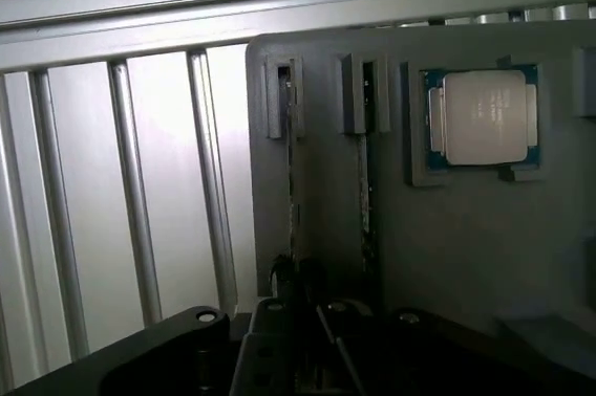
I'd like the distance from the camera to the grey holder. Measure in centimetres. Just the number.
19.5

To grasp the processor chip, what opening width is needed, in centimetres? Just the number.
4.9

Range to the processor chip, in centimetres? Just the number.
17.9

